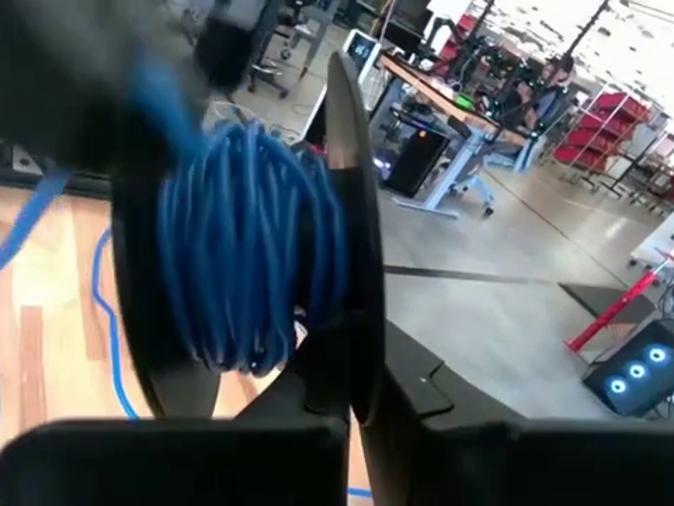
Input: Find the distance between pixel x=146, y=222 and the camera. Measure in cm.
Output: 9.0 centimetres
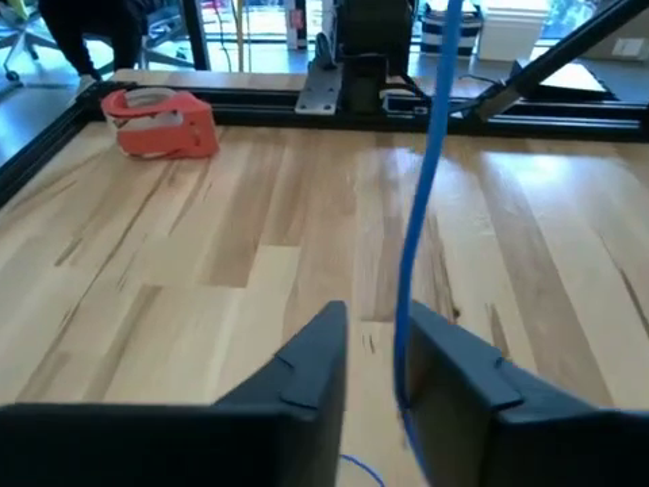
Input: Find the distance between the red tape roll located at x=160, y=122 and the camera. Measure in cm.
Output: 49.1 centimetres
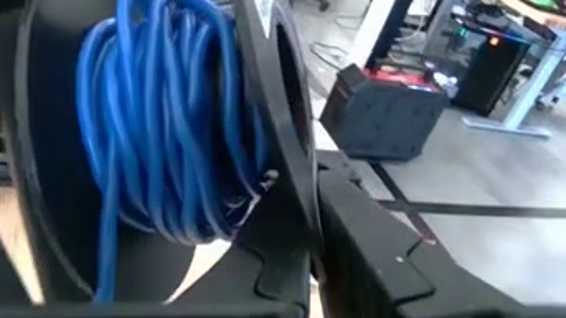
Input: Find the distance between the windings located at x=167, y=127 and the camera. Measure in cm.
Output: 10.4 centimetres
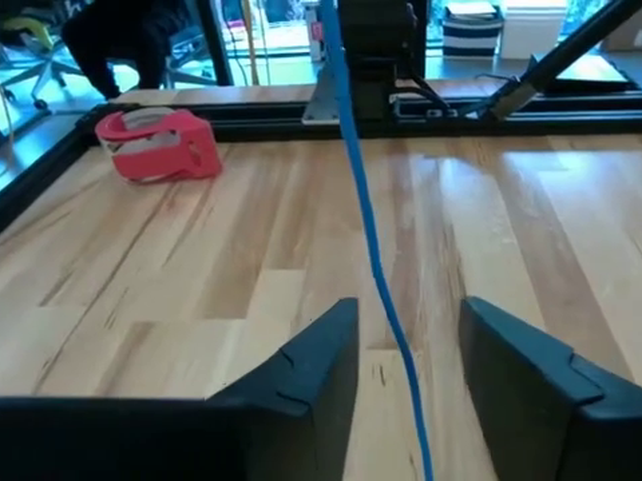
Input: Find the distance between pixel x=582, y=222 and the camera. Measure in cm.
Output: 37.3 centimetres
